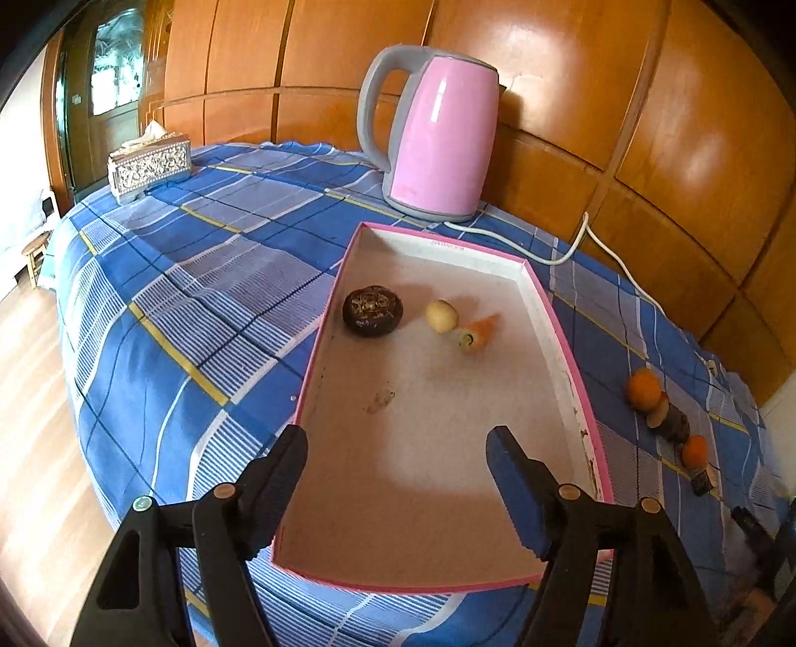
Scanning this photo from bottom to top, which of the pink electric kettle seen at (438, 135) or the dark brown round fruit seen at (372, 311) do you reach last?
The pink electric kettle
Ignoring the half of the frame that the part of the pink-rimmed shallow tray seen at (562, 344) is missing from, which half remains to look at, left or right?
Right
